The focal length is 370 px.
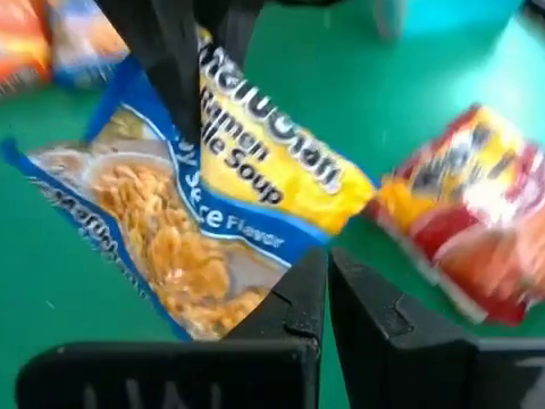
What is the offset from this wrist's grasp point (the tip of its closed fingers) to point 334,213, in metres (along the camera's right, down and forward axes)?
(0.008, -0.014, 0.049)

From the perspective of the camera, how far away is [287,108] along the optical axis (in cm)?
29.1

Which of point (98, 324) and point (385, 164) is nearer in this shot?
point (98, 324)

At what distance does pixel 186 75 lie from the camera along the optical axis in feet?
0.500

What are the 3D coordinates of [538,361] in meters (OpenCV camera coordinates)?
(0.025, 0.015, 0.033)

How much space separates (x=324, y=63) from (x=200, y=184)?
0.215m

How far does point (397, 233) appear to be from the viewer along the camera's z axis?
0.211m

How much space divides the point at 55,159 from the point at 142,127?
39 mm

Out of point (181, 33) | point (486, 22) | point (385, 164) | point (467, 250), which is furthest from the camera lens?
point (486, 22)

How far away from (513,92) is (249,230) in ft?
0.926

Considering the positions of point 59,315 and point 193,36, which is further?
point 59,315

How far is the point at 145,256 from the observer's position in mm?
157

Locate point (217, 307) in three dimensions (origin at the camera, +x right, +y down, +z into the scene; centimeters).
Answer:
(-2.2, 4.2, 15.3)

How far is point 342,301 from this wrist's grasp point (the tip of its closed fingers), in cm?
2.4

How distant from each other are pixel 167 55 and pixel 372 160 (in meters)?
0.163

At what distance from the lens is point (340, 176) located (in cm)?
15.8

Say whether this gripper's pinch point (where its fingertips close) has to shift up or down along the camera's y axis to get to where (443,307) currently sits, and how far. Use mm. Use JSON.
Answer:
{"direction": "down", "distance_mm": 40}

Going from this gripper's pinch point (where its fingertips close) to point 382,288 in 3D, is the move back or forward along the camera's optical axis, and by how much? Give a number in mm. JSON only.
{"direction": "back", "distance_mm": 32}

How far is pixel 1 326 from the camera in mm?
203

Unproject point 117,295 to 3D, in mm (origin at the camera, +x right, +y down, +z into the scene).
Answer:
(-85, 51, 211)

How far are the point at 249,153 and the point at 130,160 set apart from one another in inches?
2.01

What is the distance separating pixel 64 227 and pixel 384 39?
30.5 centimetres

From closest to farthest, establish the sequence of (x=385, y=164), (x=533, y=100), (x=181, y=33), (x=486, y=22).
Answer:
(x=181, y=33) < (x=385, y=164) < (x=533, y=100) < (x=486, y=22)

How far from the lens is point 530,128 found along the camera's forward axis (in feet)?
0.917

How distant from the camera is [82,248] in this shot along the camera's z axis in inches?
8.95

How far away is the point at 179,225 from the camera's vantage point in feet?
0.511

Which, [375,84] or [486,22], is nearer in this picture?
[375,84]
